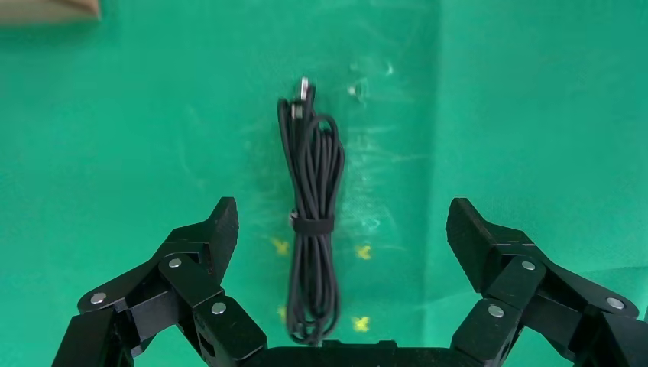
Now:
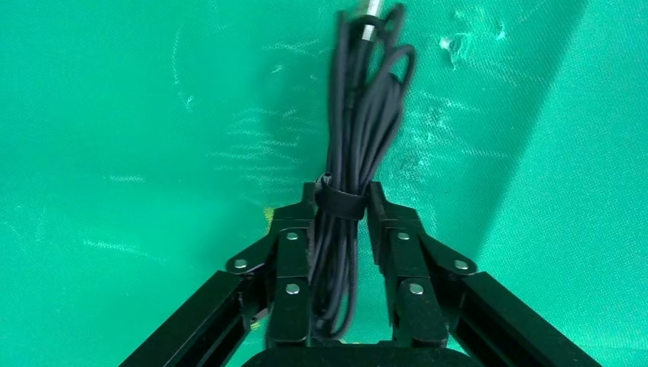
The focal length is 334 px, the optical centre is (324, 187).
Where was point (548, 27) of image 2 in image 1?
[420, 55]
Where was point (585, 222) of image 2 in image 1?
[508, 184]
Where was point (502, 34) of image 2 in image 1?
[390, 69]
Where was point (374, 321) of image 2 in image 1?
[374, 299]
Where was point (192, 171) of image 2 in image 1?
hidden
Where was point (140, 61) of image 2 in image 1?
[163, 167]
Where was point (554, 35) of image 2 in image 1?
[427, 59]
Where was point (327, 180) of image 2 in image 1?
[294, 215]
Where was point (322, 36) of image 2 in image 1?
[267, 114]
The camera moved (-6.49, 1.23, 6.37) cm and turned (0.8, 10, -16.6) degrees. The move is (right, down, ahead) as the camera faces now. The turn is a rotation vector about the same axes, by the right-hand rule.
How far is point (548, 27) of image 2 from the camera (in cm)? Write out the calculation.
In image 1: (420, 55)
Lens distortion: small
Without the rotation = (420, 55) rotated by (-0.8, -10, 16.6) degrees = (391, 89)
Disparity in x = 391 - 548 = -157 px
Pixels from centre = 391 - 324 = 67 px
Depth = (focal length * move right - pixels from centre * move ahead) / disparity = (334 * (-6.49) - 67 * 6.37) / (-157) = (-2167.66 - 426.79) / (-157) = -2594.45 / (-157) = 16.5 cm
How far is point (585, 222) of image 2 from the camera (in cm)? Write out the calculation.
In image 1: (508, 184)
Lens distortion: small
Without the rotation = (508, 184) rotated by (-0.8, -10, 16.6) degrees = (432, 230)
Disparity in x = 432 - 585 = -153 px
Pixels from centre = 432 - 324 = 108 px
Depth = (focal length * move right - pixels from centre * move ahead) / disparity = (334 * (-6.49) - 108 * 6.37) / (-153) = (-2167.66 - 687.96) / (-153) = -2855.62 / (-153) = 18.7 cm
